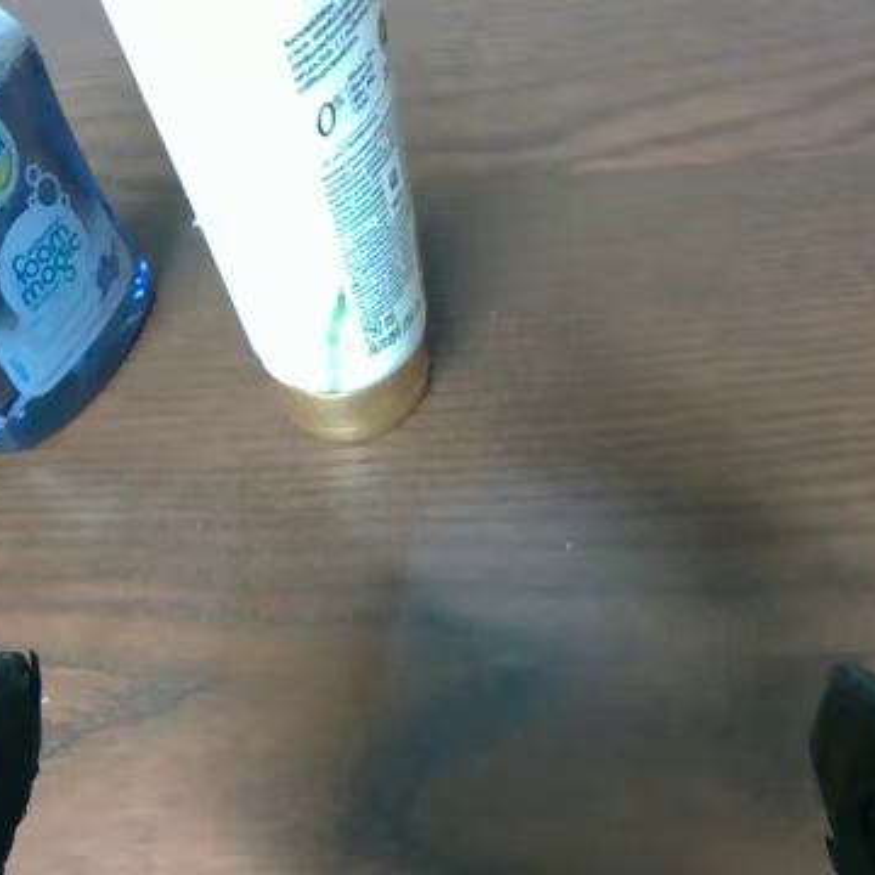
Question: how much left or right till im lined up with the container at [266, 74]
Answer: Left: 2.6 cm.

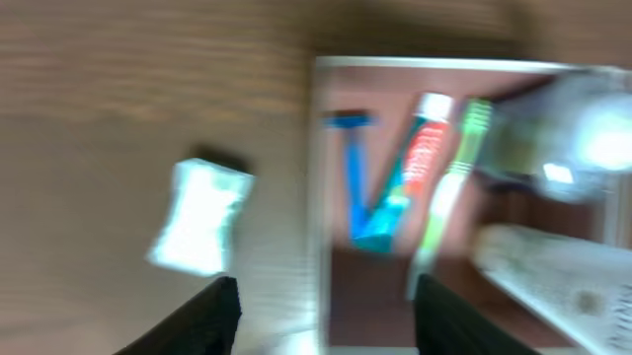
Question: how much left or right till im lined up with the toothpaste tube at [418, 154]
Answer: Right: 8.8 cm.

